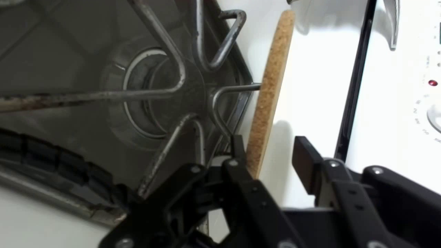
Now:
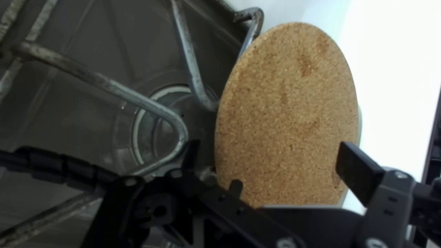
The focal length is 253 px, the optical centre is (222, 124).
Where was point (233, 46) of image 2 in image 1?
[213, 35]
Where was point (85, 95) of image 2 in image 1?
[98, 23]
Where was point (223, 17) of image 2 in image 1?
[211, 9]
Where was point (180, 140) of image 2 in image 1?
[180, 82]
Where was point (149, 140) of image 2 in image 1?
[139, 86]
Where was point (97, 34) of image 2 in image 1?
out of view
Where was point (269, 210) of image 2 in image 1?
on the gripper
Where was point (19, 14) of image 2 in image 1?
out of view
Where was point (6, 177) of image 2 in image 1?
[8, 67]
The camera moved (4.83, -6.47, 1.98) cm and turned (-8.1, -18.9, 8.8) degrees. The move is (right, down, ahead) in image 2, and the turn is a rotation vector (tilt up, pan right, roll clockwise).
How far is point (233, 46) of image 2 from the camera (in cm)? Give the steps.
Match in image 1: (213, 35)
Lens distortion: small
With the camera's turn undone = (213, 35) rotated by (8.1, 18.9, -8.8) degrees = (282, -16)
Shift in y = -16 - 46 = -62 px
Pixels from centre = -16 - 124 = -140 px
Depth = (focal length × move down - pixels from centre × move ahead) / shift = (253 × (-6.47) - (-140) × 1.98) / (-62) = (-1636.91 - (-277.2)) / (-62) = -1359.71 / (-62) = 21.9 cm
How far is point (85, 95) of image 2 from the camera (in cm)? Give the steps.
Match in image 1: (98, 23)
Lens distortion: small
With the camera's turn undone = (98, 23) rotated by (8.1, 18.9, -8.8) degrees = (170, 6)
Shift in y = 6 - 95 = -89 px
Pixels from centre = 6 - 124 = -118 px
Depth = (focal length × move down - pixels from centre × move ahead) / shift = (253 × (-6.47) - (-118) × 1.98) / (-89) = (-1636.91 - (-233.64)) / (-89) = -1403.27 / (-89) = 15.8 cm
